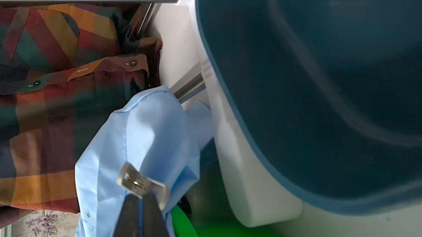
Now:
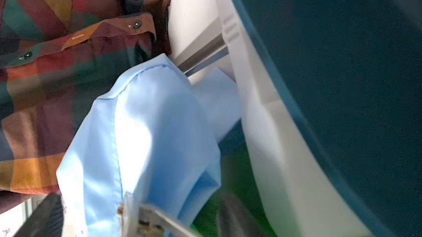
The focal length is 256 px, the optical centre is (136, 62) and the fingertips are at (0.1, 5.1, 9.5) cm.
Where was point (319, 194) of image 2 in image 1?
[263, 184]
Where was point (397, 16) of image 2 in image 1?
[302, 70]
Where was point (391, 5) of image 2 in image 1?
[299, 63]
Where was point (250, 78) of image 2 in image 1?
[220, 105]
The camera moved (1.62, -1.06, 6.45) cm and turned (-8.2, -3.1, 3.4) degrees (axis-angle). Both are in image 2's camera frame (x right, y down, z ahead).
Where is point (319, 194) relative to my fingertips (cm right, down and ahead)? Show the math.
Same point in image 1: (263, 184)
Lens distortion: small
Corrected for the turn = (263, 184) rotated by (8.2, 3.1, -3.4) degrees = (279, 137)
Disparity in y = 137 − 194 = -57 px
Pixels from centre = 137 − 62 = 75 px
Depth = (focal length × move down − pixels from centre × move ahead) / disparity = (256 × (-1.06) − 75 × 6.45) / (-57) = (-271.36 − 483.75) / (-57) = -755.11 / (-57) = 13.2 cm
Right of the camera ≈ 9.4 cm
Down from the camera ≈ 6.4 cm
Offset = (right, down, depth) − fingertips = (9.4, 6.4, 13.2) − (0.1, 5.1, 9.5) = (9.3, 1.3, 3.7) cm
Between the fingers? no
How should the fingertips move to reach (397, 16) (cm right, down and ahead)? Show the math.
Same point in image 1: (302, 70)
Lens distortion: small
Corrected for the turn = (302, 70) rotated by (8.2, 3.1, -3.4) degrees = (323, 22)
Disparity in x = 323 − 397 = -74 px
Pixels from centre = 323 − 136 = 187 px
Depth = (focal length × move right − pixels from centre × move ahead) / disparity = (256 × 1.62 − 187 × 6.45) / (-74) = (414.72 − 1206.15) / (-74) = -791.43 / (-74) = 10.7 cm
Right of the camera = (x − centre x) × depth / focal length = (397 − 136) × 10.7 / 256 = 10.9 cm
Down from the camera = (y − centre y) × depth / focal length = (16 − 62) × 10.7 / 256 = -1.9 cm
Offset = (right, down, depth) − fingertips = (10.9, -1.9, 10.7) − (0.1, 5.1, 9.5) = (10.8, -7.0, 1.2) cm
Between the fingers? no
